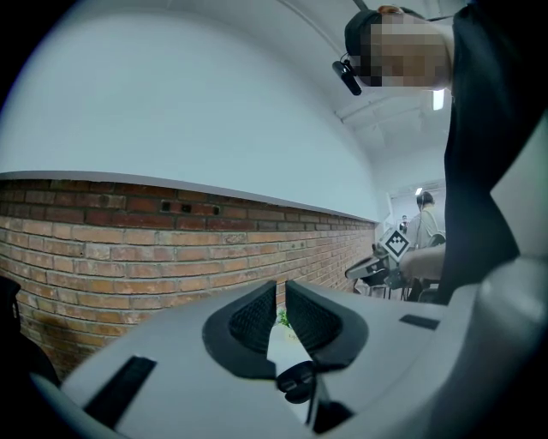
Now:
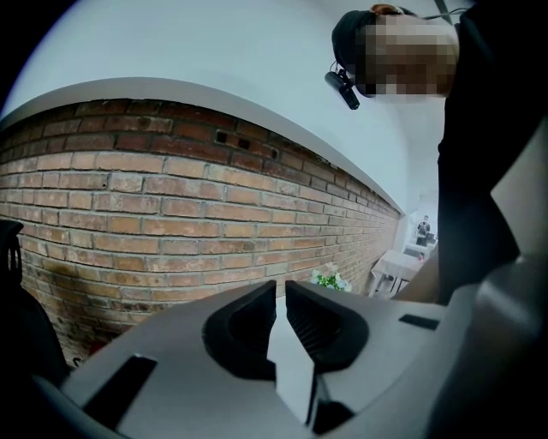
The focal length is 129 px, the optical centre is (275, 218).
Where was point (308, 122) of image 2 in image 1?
[234, 181]
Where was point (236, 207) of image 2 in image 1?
[187, 264]
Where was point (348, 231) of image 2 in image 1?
[314, 260]
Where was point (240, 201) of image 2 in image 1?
[189, 258]
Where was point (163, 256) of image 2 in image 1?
[134, 311]
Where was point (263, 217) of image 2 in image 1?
[213, 269]
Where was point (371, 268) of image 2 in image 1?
[353, 285]
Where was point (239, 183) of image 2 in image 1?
[186, 243]
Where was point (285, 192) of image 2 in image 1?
[232, 242]
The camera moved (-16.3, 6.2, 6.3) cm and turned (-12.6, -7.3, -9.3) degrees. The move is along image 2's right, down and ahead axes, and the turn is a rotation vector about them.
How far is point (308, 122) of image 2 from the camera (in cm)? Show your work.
Match in image 1: (234, 181)
Lens distortion: too large to triangulate
Depth ≈ 34.2 cm
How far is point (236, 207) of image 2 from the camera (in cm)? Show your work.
Match in image 1: (187, 264)
Lens distortion: too large to triangulate
Depth ≈ 42.0 cm
